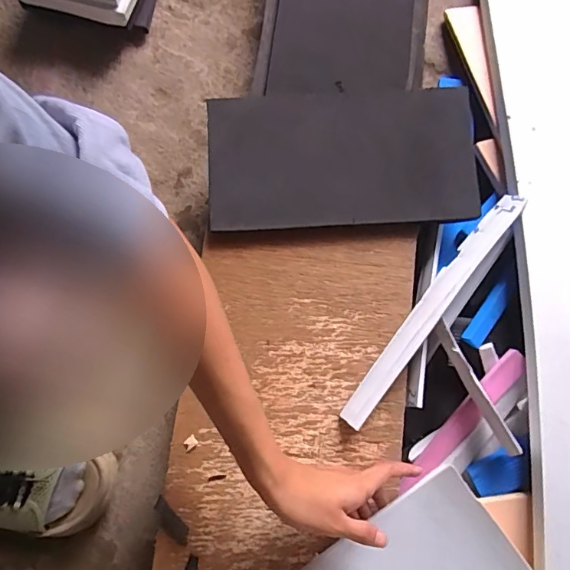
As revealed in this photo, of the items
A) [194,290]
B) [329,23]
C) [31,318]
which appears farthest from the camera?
[329,23]

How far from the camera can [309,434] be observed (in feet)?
1.54

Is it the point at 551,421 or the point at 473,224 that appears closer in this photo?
the point at 551,421

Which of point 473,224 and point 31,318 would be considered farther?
point 473,224

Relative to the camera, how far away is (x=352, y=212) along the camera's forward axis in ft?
1.60

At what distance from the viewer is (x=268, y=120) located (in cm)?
52.3

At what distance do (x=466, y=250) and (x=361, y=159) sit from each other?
14.6cm

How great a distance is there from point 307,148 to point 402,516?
37.9 centimetres

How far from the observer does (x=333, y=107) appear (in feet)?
1.75

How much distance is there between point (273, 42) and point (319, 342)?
369mm

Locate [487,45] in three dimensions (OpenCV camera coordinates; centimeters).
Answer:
(25.0, -29.5, 58.3)

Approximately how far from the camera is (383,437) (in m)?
0.47

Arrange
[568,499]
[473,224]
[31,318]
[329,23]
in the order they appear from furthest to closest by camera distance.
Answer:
[329,23] → [473,224] → [568,499] → [31,318]

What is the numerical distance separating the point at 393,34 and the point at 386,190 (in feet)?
0.71

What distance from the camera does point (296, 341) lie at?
485 millimetres

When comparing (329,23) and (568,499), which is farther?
(329,23)

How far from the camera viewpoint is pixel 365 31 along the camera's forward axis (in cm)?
56.6

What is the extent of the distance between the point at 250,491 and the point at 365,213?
11.78 inches

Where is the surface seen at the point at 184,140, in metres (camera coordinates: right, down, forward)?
(-0.129, -0.184, 0.604)

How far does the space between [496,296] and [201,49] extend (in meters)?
0.48

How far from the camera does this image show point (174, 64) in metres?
0.62

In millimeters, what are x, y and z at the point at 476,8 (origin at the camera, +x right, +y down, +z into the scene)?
(244, -353, 604)

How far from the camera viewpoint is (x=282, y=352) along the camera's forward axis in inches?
19.02
